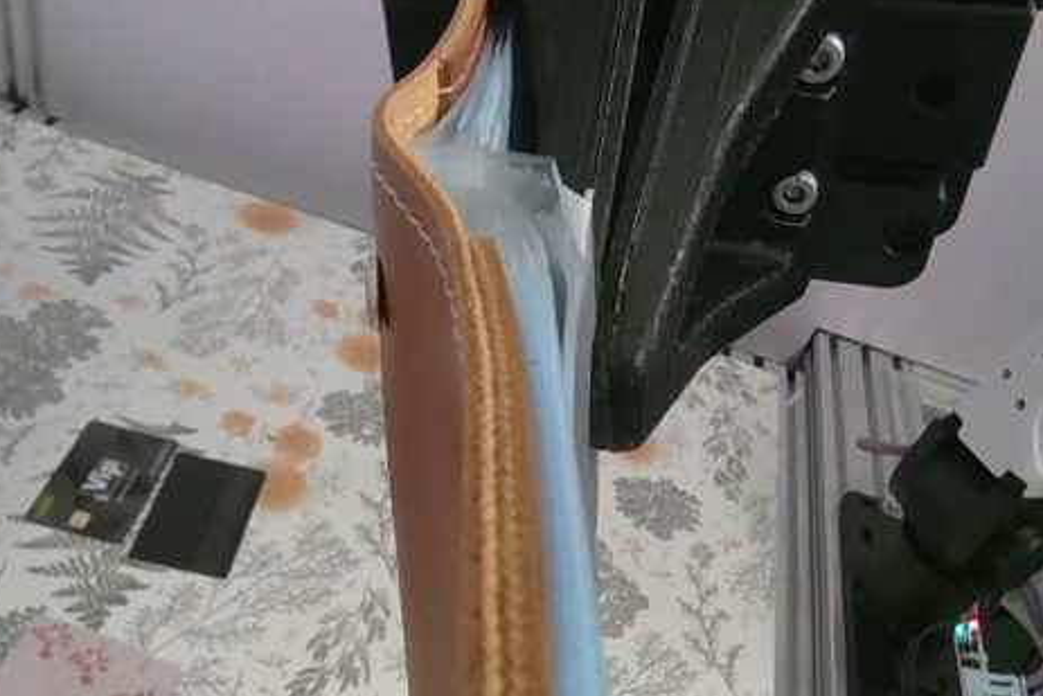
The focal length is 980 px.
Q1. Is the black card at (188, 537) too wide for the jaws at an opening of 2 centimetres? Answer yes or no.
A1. yes

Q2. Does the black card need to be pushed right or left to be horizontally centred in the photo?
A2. right

